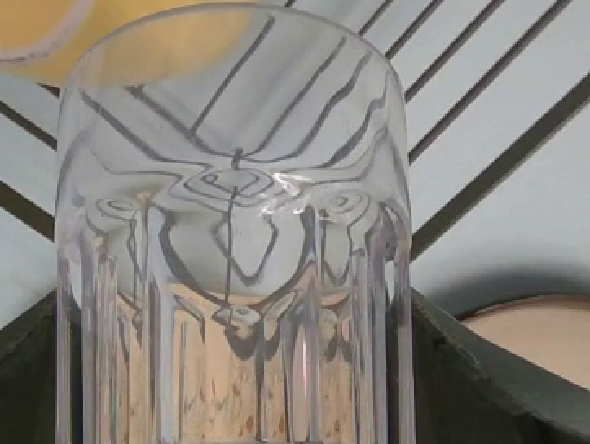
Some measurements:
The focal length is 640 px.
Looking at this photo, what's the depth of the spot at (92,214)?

0.120 m

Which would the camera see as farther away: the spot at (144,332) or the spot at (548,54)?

the spot at (548,54)

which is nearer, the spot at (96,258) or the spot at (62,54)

the spot at (96,258)

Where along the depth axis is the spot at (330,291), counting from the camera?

0.111 m

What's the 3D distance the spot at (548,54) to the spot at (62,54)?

0.220 m

